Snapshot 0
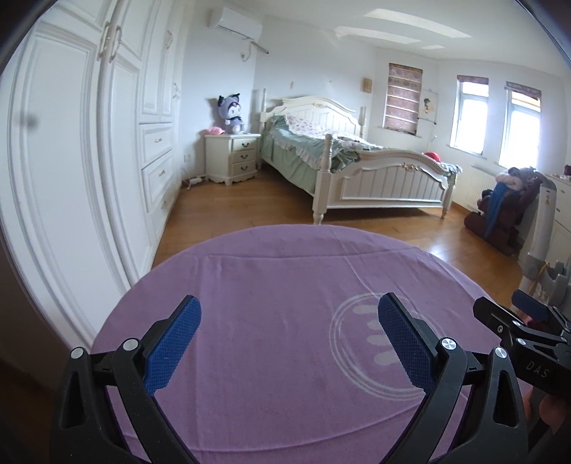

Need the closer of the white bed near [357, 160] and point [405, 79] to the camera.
The white bed near [357, 160].
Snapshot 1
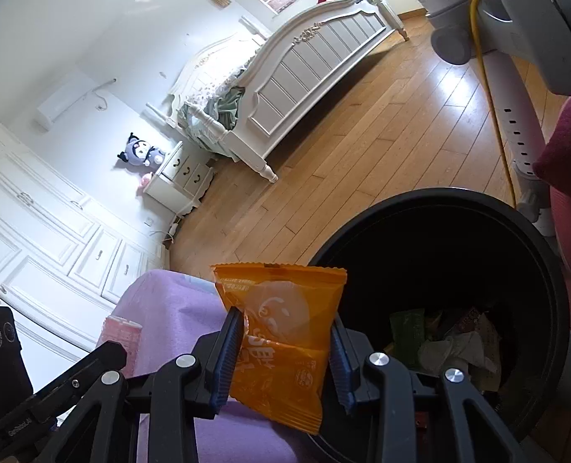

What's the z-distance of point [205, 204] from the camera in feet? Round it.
8 feet.
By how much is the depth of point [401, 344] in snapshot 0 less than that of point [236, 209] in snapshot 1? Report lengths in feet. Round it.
6 feet.
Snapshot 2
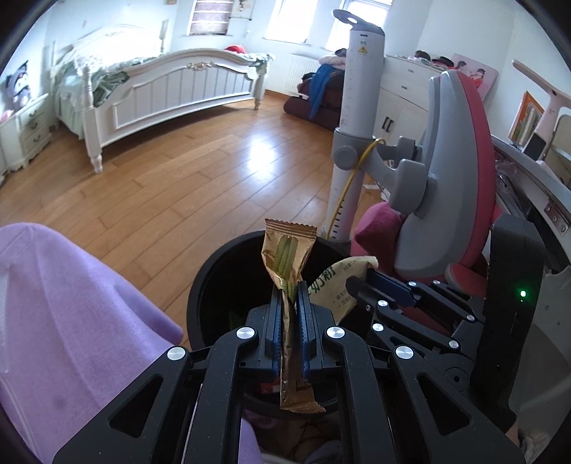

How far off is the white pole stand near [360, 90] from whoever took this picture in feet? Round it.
1 foot.
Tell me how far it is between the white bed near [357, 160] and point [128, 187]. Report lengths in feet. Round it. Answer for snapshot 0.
5 feet.
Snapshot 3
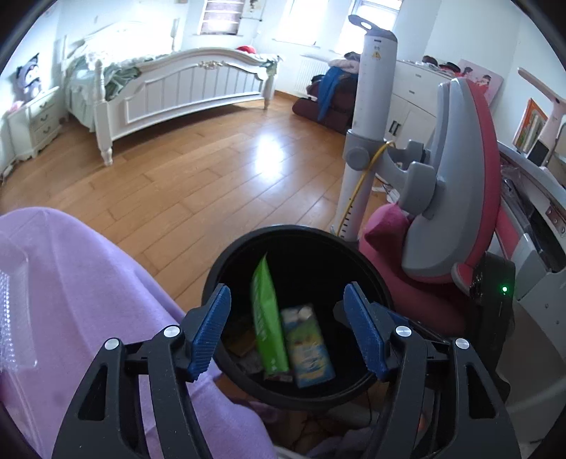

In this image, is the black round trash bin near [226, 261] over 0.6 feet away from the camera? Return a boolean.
True
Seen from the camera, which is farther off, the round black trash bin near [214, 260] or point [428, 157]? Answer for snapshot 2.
Point [428, 157].
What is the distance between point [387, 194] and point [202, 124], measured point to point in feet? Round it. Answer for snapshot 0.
7 feet.
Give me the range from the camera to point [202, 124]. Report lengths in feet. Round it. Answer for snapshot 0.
8 feet.
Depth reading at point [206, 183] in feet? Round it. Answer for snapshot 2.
4 feet.
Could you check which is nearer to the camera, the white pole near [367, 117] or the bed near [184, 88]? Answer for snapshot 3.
The white pole.
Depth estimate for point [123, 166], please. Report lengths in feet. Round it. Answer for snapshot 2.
3 feet.
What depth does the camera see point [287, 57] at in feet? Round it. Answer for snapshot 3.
8 feet.
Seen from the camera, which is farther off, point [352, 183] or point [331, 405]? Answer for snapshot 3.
Point [352, 183].
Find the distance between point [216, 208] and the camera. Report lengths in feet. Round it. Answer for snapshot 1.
7 feet.
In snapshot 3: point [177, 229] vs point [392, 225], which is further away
Point [177, 229].
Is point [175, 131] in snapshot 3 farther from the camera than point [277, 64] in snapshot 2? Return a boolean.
False
